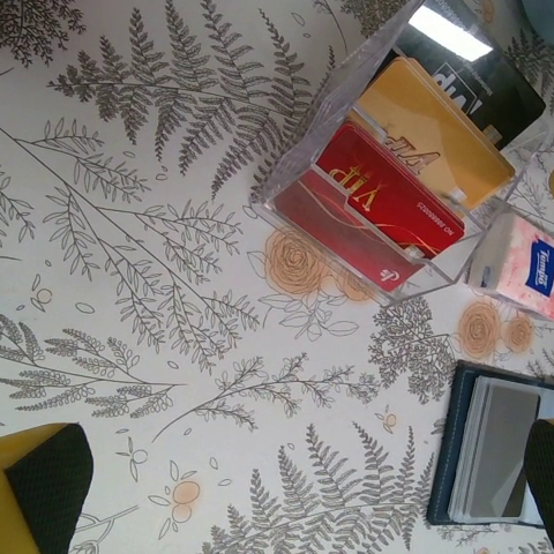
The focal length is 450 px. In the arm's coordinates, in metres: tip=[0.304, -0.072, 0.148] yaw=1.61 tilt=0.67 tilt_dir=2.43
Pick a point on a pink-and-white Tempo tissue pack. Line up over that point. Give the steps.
Pink-and-white Tempo tissue pack: pixel (525, 269)
Going straight down, the gripper lands at: (169, 357)
Gap right in the image ≈ 0.217 m
Gap up in the image ≈ 0.042 m
Image right, in the arm's axes = (cos(yaw), sin(yaw)) = (cos(1.61), sin(1.61)) = (-0.039, 0.999)
Image up, in the arm's axes = (-sin(yaw), cos(yaw)) = (-0.999, -0.039)
Move = gap right × image right + gap up × image up = 0.217 × (-0.039, 0.999) + 0.042 × (-0.999, -0.039) = (-0.050, 0.215) m
Target = tip + move = (0.304, -0.072) + (-0.050, 0.215) = (0.254, 0.143) m
Length of the move = √((-0.050)² + 0.215²) = 0.221 m
Lined up before the move (within 0.02 m)? 0.221 ≥ 0.02, so no
